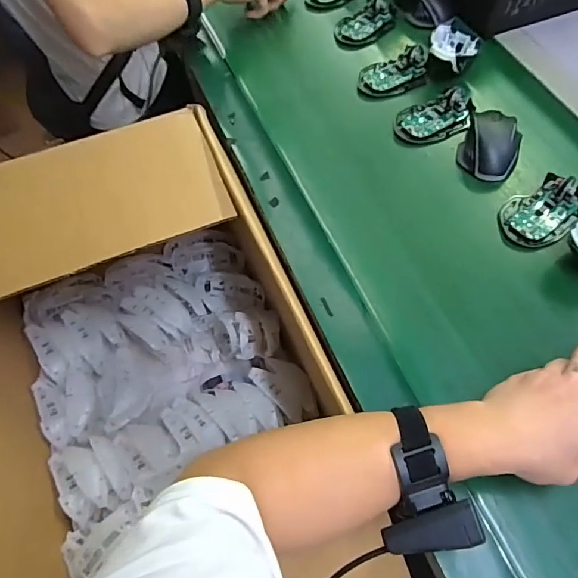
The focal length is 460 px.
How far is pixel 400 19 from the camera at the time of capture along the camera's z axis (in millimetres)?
782

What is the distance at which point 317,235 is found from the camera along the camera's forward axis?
0.541 m

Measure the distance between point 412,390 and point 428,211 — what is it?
233 millimetres

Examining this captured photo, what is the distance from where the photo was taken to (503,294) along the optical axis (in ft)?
1.546

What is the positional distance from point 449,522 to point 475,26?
737mm

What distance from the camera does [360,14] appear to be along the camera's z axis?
765 millimetres

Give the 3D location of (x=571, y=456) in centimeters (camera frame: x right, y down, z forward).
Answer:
(21.0, 12.4, 30.5)

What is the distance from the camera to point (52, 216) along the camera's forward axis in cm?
61.3

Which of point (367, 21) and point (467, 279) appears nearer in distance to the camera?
point (467, 279)

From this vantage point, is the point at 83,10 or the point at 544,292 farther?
the point at 83,10

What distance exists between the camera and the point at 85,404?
65.6 centimetres

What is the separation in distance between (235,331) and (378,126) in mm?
341

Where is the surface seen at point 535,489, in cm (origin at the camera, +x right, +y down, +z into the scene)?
(21.9, 17.8, 36.6)

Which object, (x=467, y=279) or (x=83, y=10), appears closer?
(x=467, y=279)

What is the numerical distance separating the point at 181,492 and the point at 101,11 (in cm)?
58.6

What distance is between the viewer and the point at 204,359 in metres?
0.730

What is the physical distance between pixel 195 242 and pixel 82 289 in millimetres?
188

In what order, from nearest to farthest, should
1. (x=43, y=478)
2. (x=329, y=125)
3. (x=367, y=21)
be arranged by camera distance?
(x=43, y=478) < (x=329, y=125) < (x=367, y=21)

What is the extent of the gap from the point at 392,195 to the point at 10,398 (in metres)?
0.534

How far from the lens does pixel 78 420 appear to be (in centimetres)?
64.4

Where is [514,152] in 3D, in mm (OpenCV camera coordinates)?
(283, -168, 560)

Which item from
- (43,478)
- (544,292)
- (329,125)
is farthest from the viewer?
(329,125)

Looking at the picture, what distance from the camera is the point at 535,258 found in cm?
49.6
